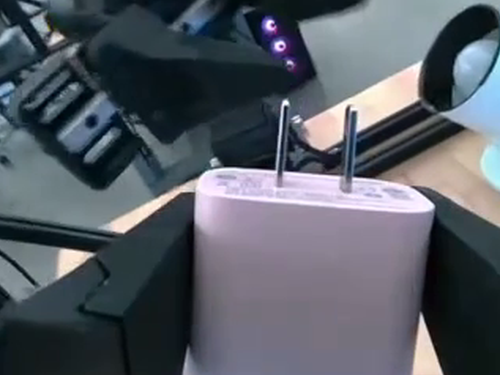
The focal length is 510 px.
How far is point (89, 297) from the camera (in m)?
0.063
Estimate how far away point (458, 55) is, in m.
0.495
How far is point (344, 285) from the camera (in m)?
0.084
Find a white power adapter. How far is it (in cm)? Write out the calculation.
Location: (313, 240)
Opposite edges: (194, 254), (425, 268)
Size in pixels = √((425 − 194)² + (268 − 254)²) = 231 px
True size ≈ 3.9 cm
Depth = focal length × true size / size in pixels = 510 × 3.9 / 231 = 8.6 cm
